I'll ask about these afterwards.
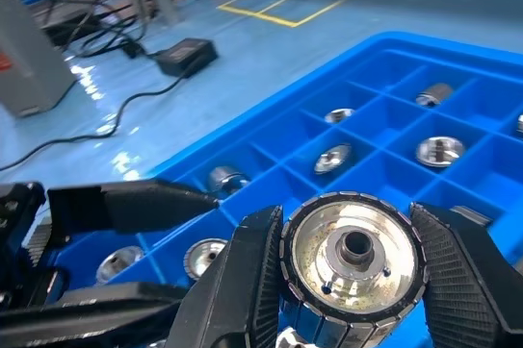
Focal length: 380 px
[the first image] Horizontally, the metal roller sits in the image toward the right.
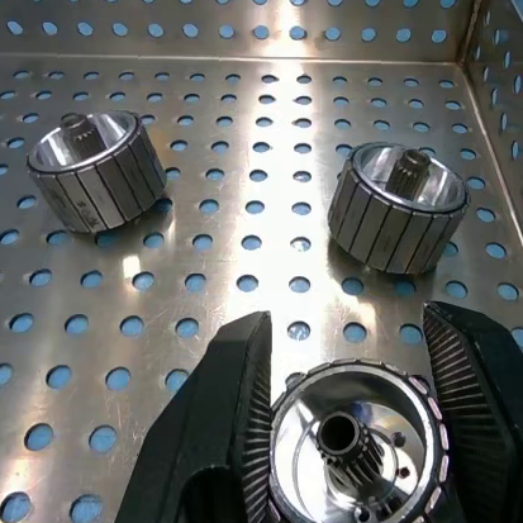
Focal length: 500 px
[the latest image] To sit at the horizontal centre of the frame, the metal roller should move right.
